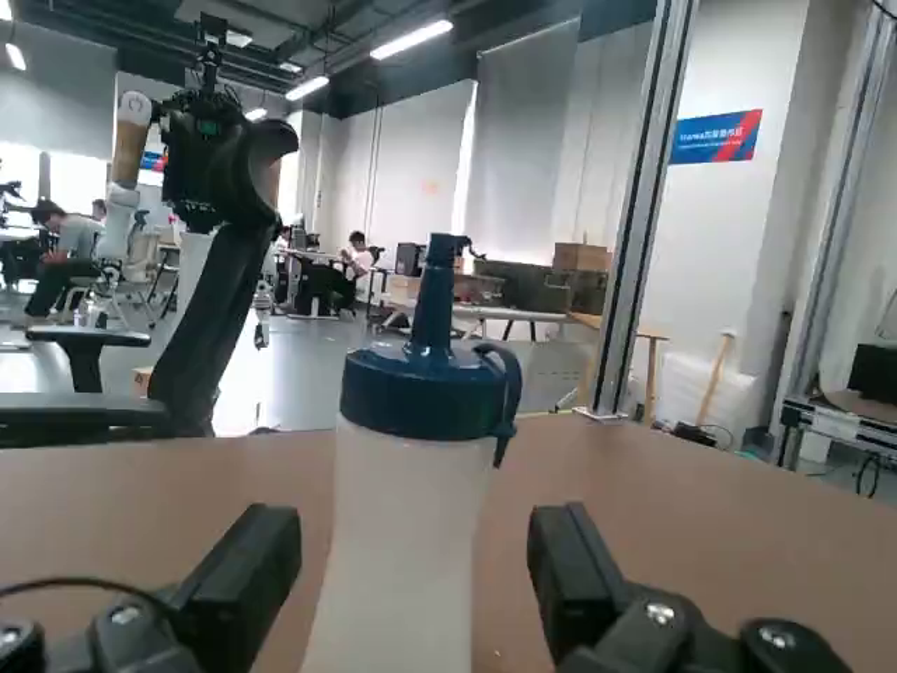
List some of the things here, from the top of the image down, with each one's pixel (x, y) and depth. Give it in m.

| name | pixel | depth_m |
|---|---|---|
| ceiling light | [238, 39] | 6.142 |
| ceiling light | [300, 91] | 6.345 |
| blue red wall sign | [723, 138] | 3.405 |
| cardboard box | [568, 257] | 3.144 |
| cardboard box | [398, 286] | 2.557 |
| wooden stool | [593, 323] | 2.620 |
| black office chair | [182, 387] | 0.937 |

